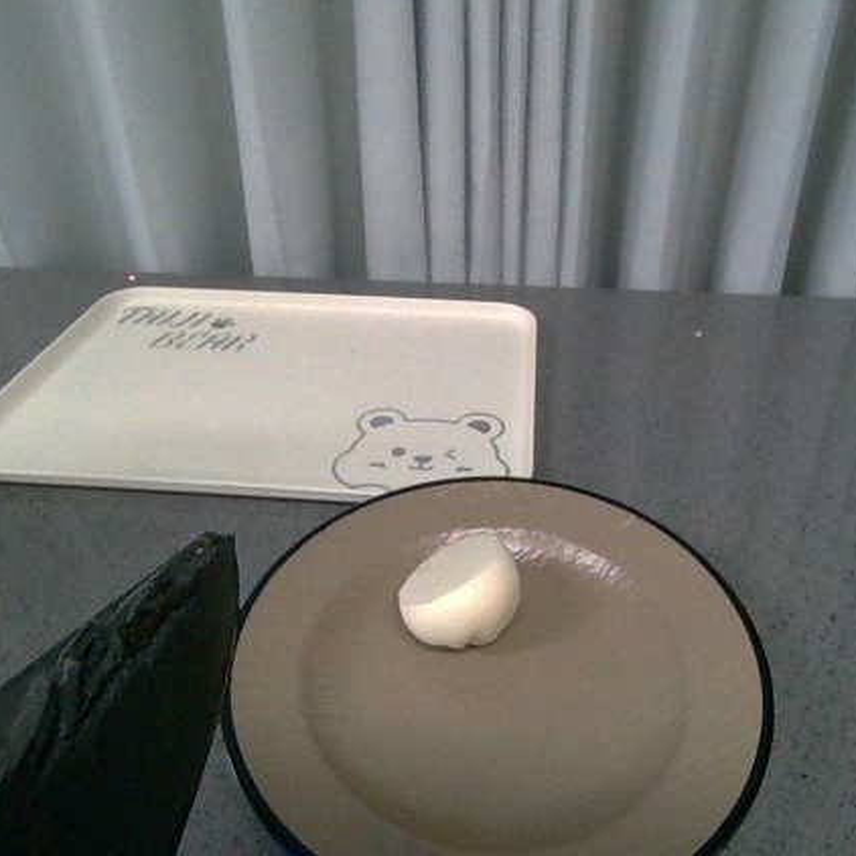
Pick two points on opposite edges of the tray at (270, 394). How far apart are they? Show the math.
True size ≈ 37.5 cm
Opposite edges: (8, 382), (533, 406)
Apparent size = √((533 - 8)² + (406 - 382)²) = 526 px
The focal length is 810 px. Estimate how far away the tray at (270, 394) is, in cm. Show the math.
Depth = focal length · true size / apparent size = 810 · 37.5 / 526 = 57.7 cm
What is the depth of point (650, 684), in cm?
35.5
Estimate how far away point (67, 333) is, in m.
0.640
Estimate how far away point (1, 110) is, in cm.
70.5
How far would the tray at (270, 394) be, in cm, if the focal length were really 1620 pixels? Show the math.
Depth = focal length · true size / apparent size = 1620 · 37.5 / 526 = 115.5 cm
